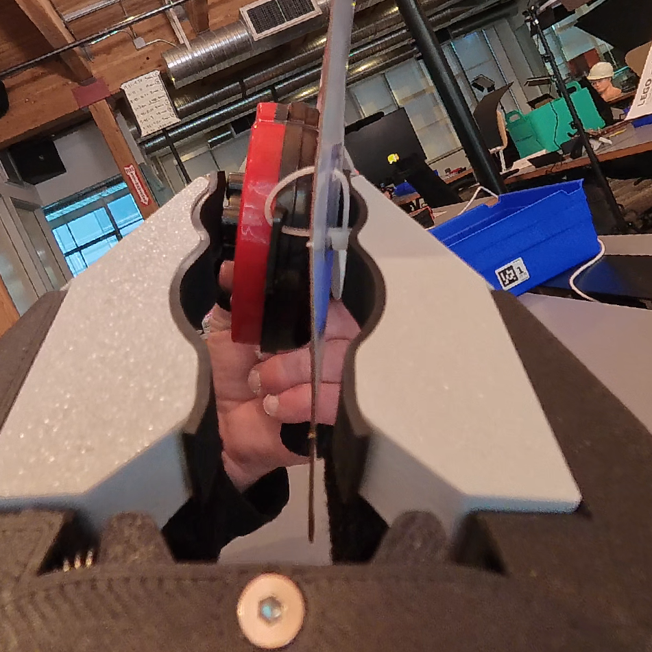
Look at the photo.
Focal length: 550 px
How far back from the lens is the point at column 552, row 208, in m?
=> 0.732 m
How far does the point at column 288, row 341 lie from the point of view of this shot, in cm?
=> 14.7 cm
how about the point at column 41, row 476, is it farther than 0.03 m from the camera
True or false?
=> true
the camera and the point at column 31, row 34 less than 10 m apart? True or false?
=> true
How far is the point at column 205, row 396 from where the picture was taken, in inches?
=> 3.0 in
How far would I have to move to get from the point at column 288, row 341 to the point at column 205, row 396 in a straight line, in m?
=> 0.072 m
